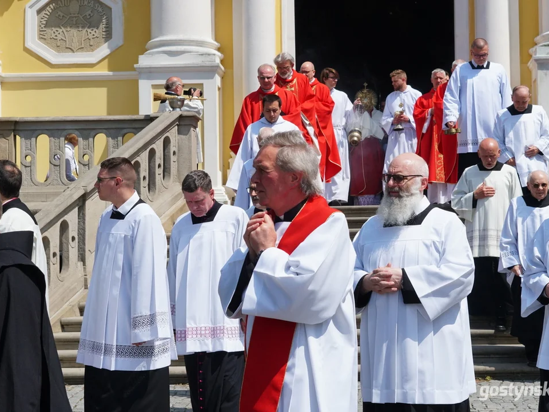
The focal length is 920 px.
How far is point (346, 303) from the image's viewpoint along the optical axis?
405 cm

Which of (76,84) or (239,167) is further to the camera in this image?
(76,84)

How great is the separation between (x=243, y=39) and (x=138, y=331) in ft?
27.5

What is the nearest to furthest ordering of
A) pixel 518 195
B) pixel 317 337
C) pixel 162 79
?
1. pixel 317 337
2. pixel 518 195
3. pixel 162 79

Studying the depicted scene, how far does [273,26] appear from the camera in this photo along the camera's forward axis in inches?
539

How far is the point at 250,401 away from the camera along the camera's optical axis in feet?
13.1

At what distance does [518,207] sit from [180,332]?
3.42m

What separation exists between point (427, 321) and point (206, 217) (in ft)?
7.32

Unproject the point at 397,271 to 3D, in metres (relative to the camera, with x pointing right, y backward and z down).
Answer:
(0.71, -5.32, 0.38)

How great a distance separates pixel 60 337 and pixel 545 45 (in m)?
8.20

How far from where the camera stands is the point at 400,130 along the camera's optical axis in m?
12.2

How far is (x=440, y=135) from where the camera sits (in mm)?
11537

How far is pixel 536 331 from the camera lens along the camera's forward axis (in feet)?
25.9

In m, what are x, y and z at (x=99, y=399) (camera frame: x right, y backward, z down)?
(-1.15, -6.05, 1.27)

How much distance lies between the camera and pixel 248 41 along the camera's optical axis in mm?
13498

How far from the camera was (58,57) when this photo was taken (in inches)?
549

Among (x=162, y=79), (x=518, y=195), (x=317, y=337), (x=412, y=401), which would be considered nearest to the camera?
(x=317, y=337)

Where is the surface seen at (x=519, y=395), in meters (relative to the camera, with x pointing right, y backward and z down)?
(1.98, -7.39, 1.53)

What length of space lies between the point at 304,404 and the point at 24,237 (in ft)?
4.42

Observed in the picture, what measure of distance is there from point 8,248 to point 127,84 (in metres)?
10.8

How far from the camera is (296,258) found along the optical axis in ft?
12.6

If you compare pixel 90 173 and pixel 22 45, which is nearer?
pixel 90 173
